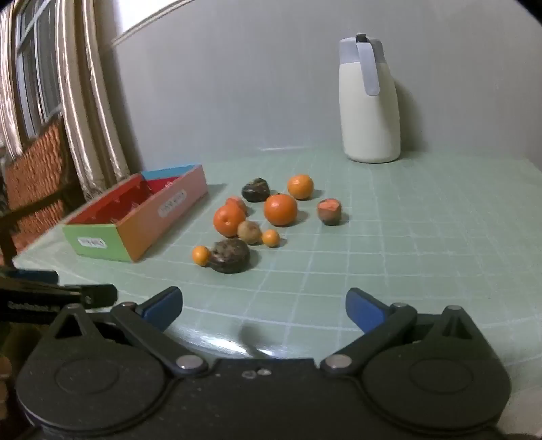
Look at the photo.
| the dark brown wrinkled fruit seen at x=230, y=256 span across | 0.039 meters |
| d(the dark brown wrinkled fruit seen at x=230, y=256, the cardboard box seen at x=119, y=225) | 0.149 meters |
